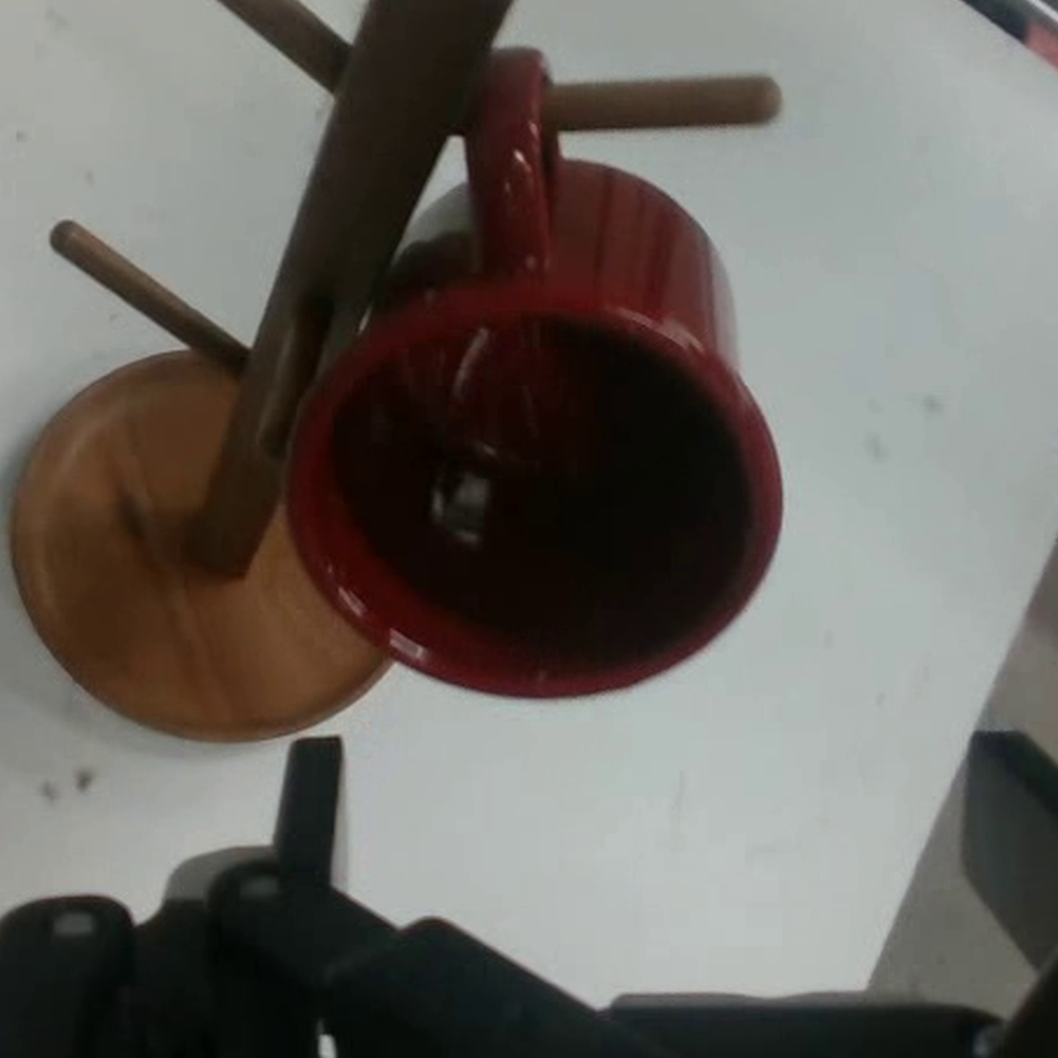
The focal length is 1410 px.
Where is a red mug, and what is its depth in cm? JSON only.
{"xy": [536, 491], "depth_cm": 37.1}
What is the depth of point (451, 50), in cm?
24.7
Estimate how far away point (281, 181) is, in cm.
58.7
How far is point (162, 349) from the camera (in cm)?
54.4
